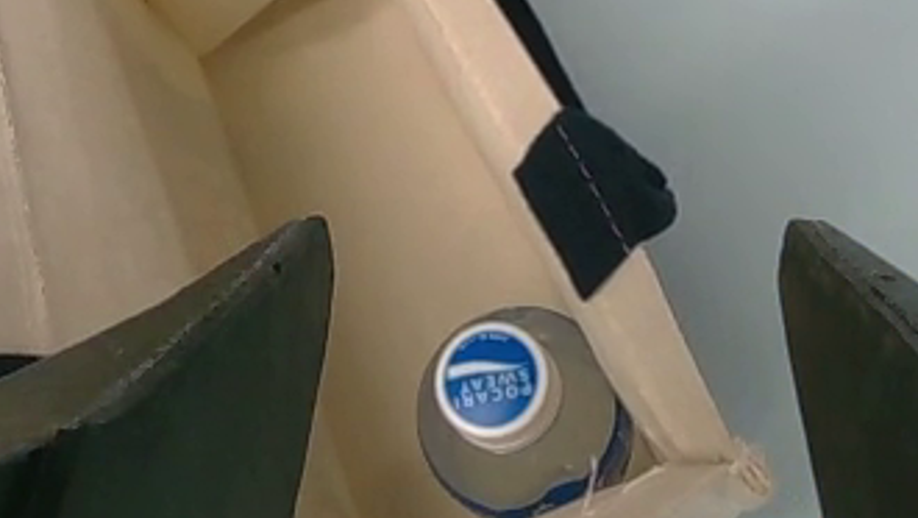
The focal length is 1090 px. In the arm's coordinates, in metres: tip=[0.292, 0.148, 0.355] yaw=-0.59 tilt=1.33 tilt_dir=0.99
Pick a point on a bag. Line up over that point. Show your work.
Bag: at (196, 4)
Where the gripper would land: (605, 440)
Error right in the picture ~ -0.191 m
Error up in the picture ~ 0.217 m
Picture right, in the arm's axes = (cos(yaw), sin(yaw)) = (cos(-0.59), sin(-0.59)) = (0.831, -0.556)
Picture up, in the arm's axes = (-sin(yaw), cos(yaw)) = (0.556, 0.831)
Move = error right * picture right + error up * picture up = -0.191 * (0.831, -0.556) + 0.217 * (0.556, 0.831) = (-0.038, 0.287) m
New position = tip + move = (0.292, 0.148) + (-0.038, 0.287) = (0.254, 0.435) m
Length of the move = sqrt((-0.038)**2 + 0.287**2) = 0.290 m
Lined up to begin with (within 0.02 m)? 0.290 >= 0.02, so no
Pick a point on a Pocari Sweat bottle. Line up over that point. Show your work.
Pocari Sweat bottle: at (524, 421)
Where the gripper would land: (605, 440)
Error right in the picture ~ -0.019 m
Error up in the picture ~ -0.001 m
Picture right, in the arm's axes = (cos(yaw), sin(yaw)) = (cos(-0.59), sin(-0.59)) = (0.831, -0.556)
Picture up, in the arm's axes = (-sin(yaw), cos(yaw)) = (0.556, 0.831)
Move = error right * picture right + error up * picture up = -0.019 * (0.831, -0.556) + (-0.001) * (0.556, 0.831) = (-0.016, 0.010) m
New position = tip + move = (0.292, 0.148) + (-0.016, 0.010) = (0.276, 0.158) m
Length of the move = sqrt((-0.016)**2 + 0.010**2) = 0.019 m
Lined up to begin with (within 0.02 m)? 0.019 < 0.02, so yes
